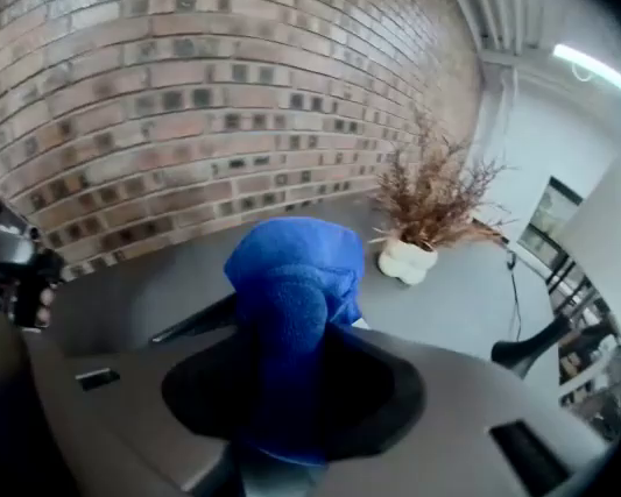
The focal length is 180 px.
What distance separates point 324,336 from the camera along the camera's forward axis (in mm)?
95

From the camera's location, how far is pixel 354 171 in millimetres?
731

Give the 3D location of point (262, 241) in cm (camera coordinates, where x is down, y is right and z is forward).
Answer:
(-0.4, -3.1, 11.0)

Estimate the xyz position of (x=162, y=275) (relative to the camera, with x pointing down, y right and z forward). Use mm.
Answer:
(54, -267, 256)

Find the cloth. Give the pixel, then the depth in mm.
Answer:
(294,292), 95 mm

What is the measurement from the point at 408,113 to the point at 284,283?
109.4 centimetres

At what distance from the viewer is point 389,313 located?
0.890 ft

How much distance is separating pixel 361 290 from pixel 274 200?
41.2cm

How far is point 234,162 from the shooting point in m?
0.413

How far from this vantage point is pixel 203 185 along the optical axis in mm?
395

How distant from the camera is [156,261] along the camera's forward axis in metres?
0.275

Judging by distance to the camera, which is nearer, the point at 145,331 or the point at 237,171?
the point at 145,331

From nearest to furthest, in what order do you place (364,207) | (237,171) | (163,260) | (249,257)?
1. (249,257)
2. (163,260)
3. (237,171)
4. (364,207)

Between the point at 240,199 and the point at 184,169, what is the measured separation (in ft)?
0.600

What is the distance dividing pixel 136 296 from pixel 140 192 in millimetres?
262

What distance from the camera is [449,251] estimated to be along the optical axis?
1.401 ft

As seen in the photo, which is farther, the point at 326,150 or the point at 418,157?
the point at 418,157

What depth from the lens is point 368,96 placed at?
53.2 centimetres
